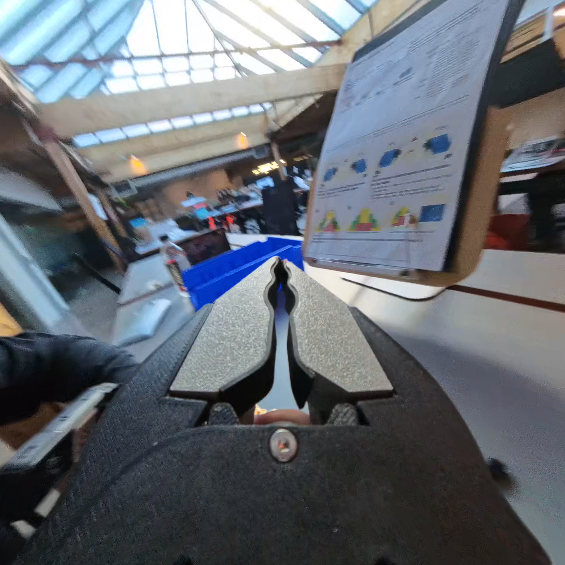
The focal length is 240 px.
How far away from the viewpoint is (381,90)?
0.416 meters

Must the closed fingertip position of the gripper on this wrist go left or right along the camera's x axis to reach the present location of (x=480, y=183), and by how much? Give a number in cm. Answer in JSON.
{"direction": "right", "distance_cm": 24.3}

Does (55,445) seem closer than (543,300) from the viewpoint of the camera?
Yes

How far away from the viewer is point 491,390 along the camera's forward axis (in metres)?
0.235

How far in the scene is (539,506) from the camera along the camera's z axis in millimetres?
160

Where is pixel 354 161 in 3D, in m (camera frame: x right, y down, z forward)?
(0.134, -0.225, 0.441)

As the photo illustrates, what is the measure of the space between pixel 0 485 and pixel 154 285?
81.3 centimetres

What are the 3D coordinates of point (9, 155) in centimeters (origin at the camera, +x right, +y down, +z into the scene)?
(-475.8, -221.3, 413.2)

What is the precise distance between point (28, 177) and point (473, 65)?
24.659 ft

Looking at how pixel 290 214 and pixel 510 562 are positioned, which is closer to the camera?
pixel 510 562

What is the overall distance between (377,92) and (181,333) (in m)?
0.533

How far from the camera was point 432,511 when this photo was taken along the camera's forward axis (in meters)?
0.041

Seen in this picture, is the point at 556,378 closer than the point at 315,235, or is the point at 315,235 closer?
the point at 556,378

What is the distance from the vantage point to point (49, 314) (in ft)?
12.777

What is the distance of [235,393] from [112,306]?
4328mm

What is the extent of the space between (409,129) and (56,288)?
6.299 meters

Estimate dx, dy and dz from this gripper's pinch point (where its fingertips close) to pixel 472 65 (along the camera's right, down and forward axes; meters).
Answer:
(0.245, -0.265, 0.152)

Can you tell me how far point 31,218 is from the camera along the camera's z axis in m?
4.760

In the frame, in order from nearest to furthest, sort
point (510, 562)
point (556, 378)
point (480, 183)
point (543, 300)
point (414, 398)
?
point (510, 562) < point (414, 398) < point (556, 378) < point (480, 183) < point (543, 300)

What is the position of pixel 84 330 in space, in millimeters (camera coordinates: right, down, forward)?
(-2569, 624, 3073)

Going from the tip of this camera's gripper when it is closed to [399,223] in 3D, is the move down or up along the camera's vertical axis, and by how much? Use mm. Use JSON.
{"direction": "up", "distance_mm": 78}

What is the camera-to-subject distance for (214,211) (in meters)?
4.196

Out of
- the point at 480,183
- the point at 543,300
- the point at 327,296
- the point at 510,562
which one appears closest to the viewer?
the point at 510,562

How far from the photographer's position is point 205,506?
42 mm

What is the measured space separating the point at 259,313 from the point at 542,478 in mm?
250

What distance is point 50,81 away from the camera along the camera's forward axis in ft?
12.892

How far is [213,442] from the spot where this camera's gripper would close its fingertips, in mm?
114
